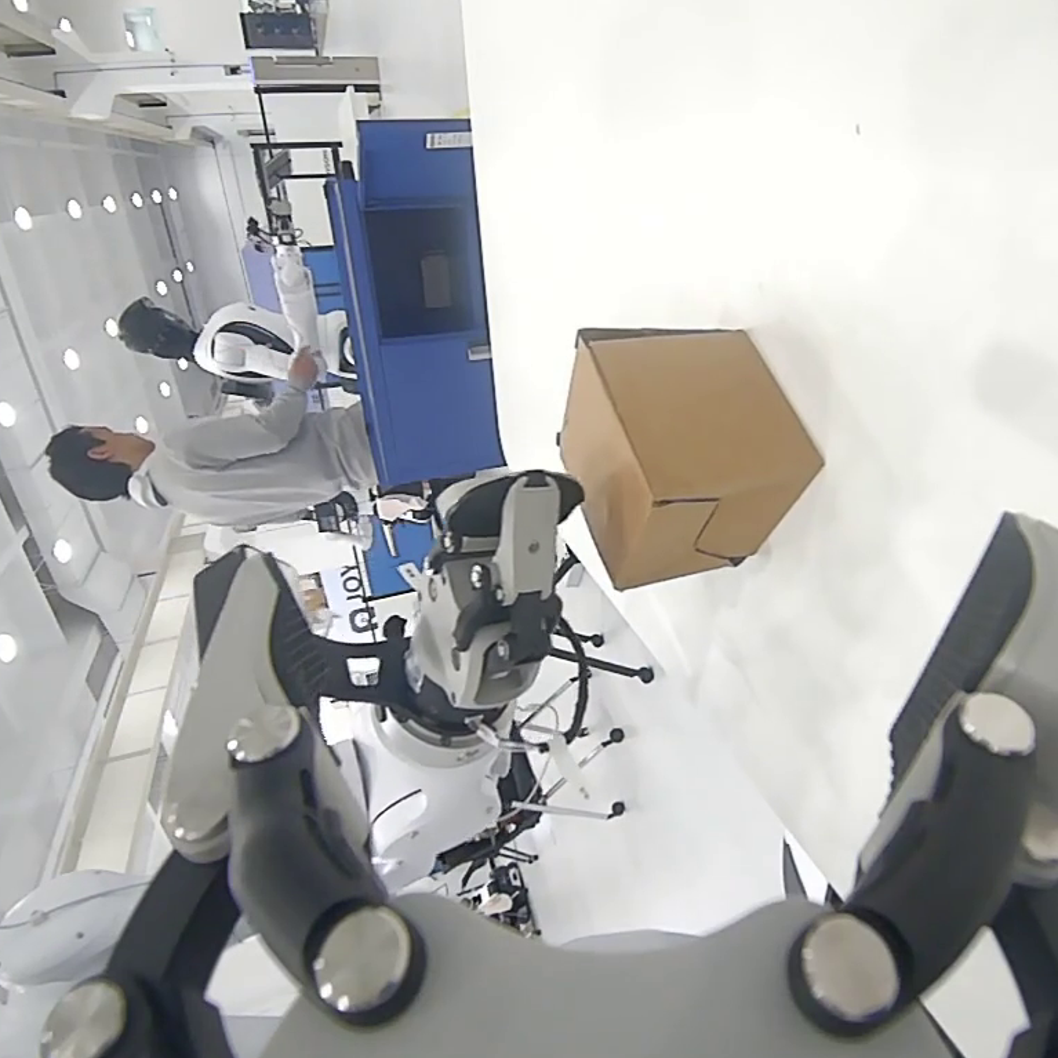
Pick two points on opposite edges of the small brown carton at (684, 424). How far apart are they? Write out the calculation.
Real size ≈ 11.1 cm
Opposite edges: (663, 330), (717, 567)
Apparent size = √((717 − 663)² + (567 − 330)²) = 243 px
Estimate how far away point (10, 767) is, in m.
4.40
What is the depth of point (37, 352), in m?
5.25
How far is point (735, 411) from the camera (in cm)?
28.2
